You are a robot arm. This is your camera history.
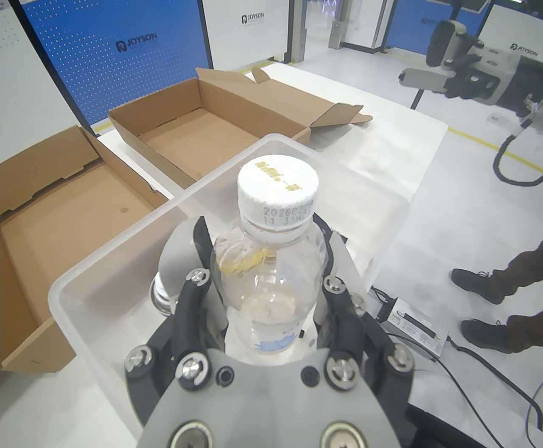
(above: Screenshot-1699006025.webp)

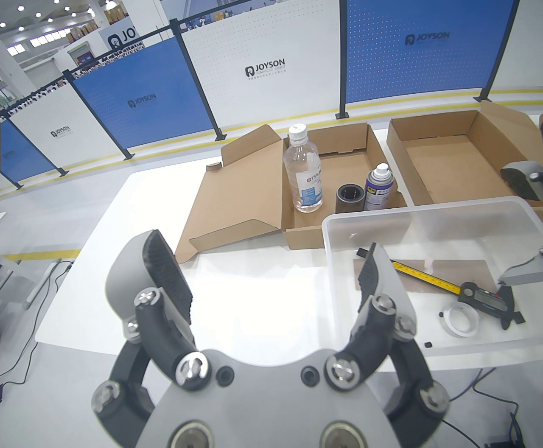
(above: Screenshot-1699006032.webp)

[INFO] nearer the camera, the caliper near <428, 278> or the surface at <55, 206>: caliper near <428, 278>
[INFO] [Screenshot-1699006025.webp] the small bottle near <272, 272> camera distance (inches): 3.8
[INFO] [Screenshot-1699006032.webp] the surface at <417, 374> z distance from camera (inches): 2.7
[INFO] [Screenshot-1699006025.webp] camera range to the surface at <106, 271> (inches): 7.0
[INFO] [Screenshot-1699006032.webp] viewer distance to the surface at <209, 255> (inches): 17.8
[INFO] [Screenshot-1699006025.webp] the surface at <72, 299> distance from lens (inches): 6.4
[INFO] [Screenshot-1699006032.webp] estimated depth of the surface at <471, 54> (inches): 64.1
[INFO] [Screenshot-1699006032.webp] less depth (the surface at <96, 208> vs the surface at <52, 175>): surface at <96, 208>
